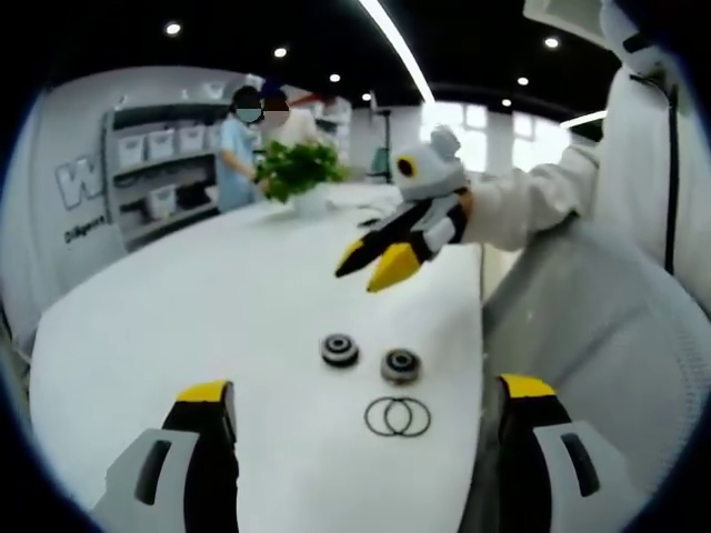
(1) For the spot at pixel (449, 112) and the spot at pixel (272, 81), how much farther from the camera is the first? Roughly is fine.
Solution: 1.4 m
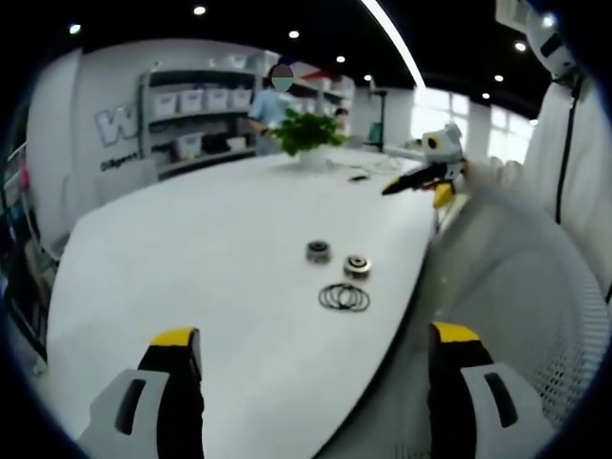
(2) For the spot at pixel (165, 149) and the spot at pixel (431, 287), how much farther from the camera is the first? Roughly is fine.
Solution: 1.6 m
